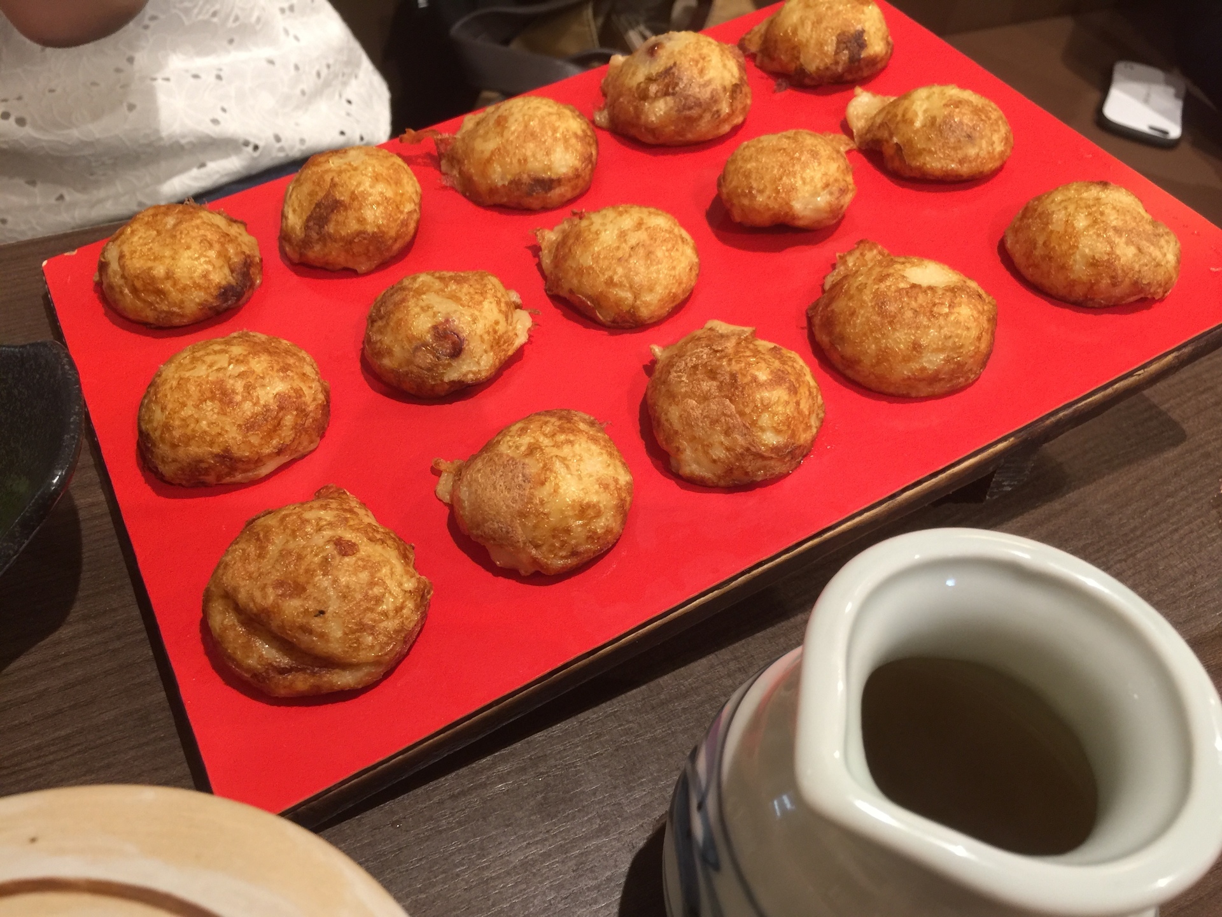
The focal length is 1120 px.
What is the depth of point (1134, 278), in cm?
30.3
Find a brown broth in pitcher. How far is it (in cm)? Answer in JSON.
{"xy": [977, 756], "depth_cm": 16.9}
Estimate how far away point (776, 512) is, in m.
0.272
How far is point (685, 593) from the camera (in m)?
0.256
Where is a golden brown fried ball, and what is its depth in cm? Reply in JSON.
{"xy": [314, 597], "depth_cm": 24.0}
